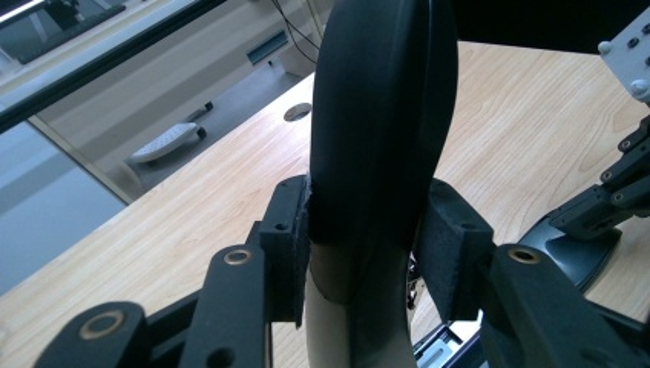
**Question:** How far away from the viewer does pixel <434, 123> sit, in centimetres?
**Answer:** 7.9 centimetres

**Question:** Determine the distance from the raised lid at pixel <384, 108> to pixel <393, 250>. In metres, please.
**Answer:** 0.037 metres

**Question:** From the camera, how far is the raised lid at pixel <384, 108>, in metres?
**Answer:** 0.075 metres

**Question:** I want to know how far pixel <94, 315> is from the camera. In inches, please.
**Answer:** 2.2 inches

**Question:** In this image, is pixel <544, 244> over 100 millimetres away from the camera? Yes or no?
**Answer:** yes

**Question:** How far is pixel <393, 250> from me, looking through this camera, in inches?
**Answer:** 3.4 inches

